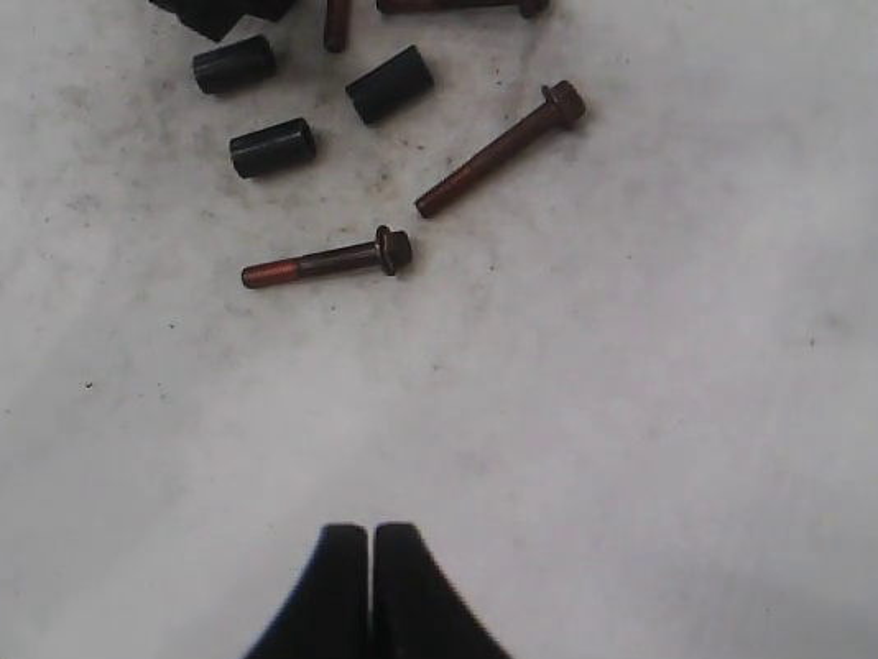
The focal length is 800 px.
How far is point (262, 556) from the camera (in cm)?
32.3
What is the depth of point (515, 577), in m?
0.292
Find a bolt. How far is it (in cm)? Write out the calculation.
Location: (563, 107)
Edge pixels: (443, 209), (575, 91)
Span in the image = sqrt((575 - 443)**2 + (209 - 91)**2) = 177 px
Real span ~ 6.7 cm
Depth = focal length * real span / span in the image = 800 * 6.7 / 177 = 30.3 cm
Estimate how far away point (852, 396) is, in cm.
27.1
